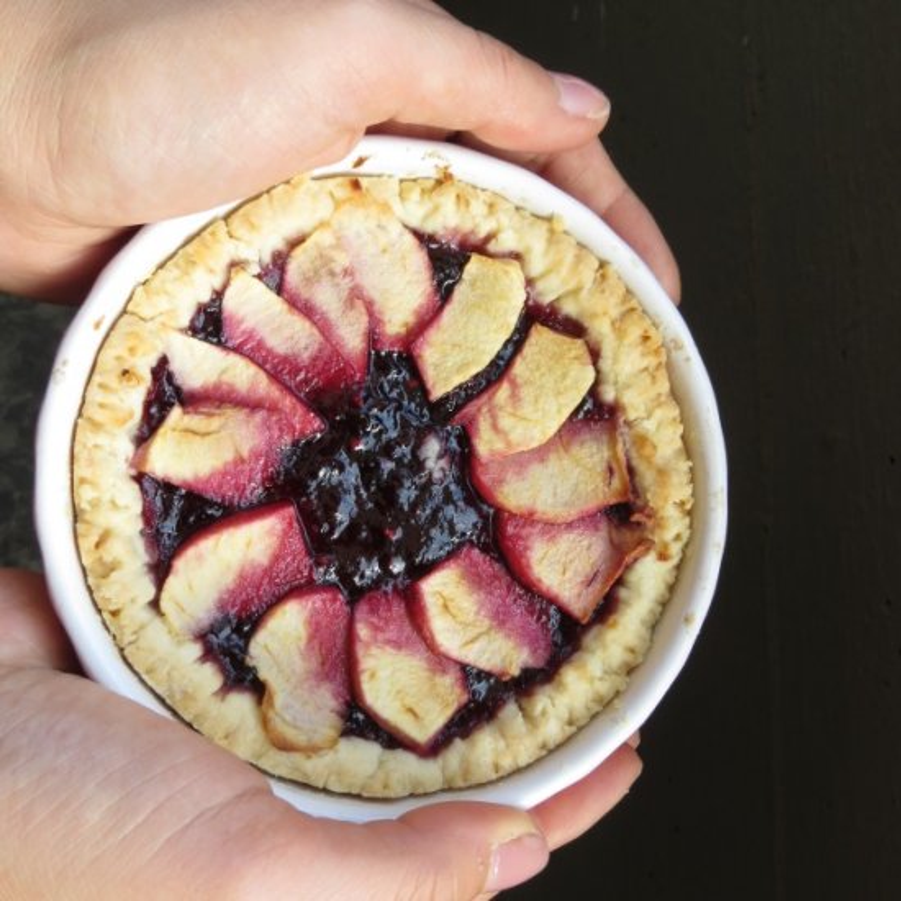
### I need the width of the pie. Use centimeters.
11.8 cm

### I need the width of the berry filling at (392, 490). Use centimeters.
9.4 cm

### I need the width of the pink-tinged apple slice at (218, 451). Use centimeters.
1.8 cm

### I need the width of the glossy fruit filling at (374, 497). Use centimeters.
9.5 cm

